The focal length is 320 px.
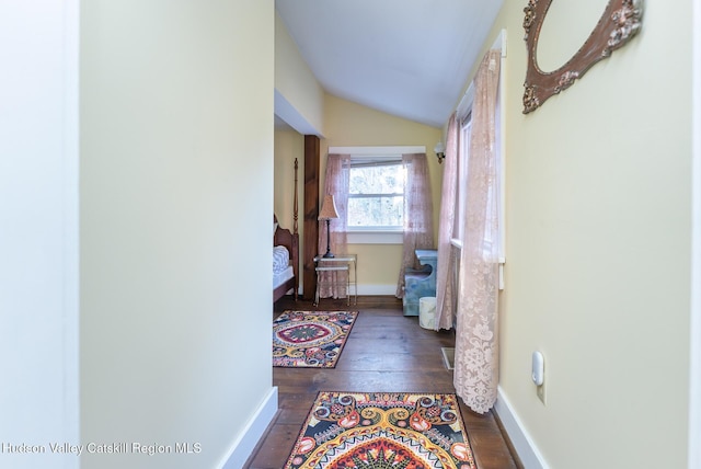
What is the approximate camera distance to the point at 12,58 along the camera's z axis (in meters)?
0.56

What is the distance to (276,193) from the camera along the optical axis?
4250mm

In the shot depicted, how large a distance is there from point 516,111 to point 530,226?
1.84ft

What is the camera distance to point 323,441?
1498mm

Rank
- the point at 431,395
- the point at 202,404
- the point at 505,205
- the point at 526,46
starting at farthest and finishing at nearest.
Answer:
1. the point at 431,395
2. the point at 505,205
3. the point at 526,46
4. the point at 202,404

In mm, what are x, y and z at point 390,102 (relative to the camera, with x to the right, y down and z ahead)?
(453, -1496, 3582)

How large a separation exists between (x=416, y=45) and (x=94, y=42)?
2.08 metres

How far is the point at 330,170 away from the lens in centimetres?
407

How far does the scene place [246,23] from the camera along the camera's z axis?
1392 millimetres

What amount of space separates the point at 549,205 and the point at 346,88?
3.05 metres

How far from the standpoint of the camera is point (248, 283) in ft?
4.71

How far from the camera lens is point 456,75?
2475 millimetres

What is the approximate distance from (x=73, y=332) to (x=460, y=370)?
1.70 metres

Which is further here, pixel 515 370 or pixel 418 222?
pixel 418 222

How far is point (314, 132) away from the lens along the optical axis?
3.81m

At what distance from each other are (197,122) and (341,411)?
1.57 metres

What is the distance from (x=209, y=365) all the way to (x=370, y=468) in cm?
81

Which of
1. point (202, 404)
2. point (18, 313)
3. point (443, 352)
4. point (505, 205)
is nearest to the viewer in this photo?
point (18, 313)

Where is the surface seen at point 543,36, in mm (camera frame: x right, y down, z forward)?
(735, -751, 1201)

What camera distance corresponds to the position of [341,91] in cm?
383

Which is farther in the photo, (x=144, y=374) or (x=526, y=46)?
(x=526, y=46)

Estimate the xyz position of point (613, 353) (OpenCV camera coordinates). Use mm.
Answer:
(678, 306, 813)

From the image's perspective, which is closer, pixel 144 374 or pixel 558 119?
pixel 144 374
